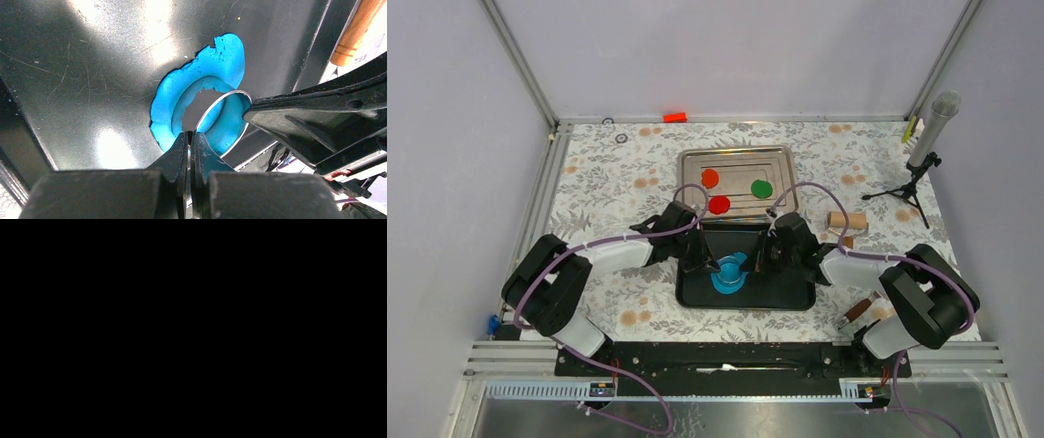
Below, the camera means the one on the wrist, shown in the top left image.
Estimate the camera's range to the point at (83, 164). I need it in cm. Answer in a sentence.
The range from the camera to the point at (83, 164) is 13.1 cm.
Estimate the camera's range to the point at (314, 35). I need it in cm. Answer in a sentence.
The range from the camera to the point at (314, 35) is 24.0 cm.
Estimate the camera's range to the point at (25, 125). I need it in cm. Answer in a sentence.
The range from the camera to the point at (25, 125) is 10.0 cm.
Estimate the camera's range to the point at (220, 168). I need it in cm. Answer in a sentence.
The range from the camera to the point at (220, 168) is 8.0 cm.
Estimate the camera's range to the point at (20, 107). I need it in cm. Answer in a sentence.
The range from the camera to the point at (20, 107) is 9.7 cm.
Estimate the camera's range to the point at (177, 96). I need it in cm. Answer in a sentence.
The range from the camera to the point at (177, 96) is 15.0 cm.
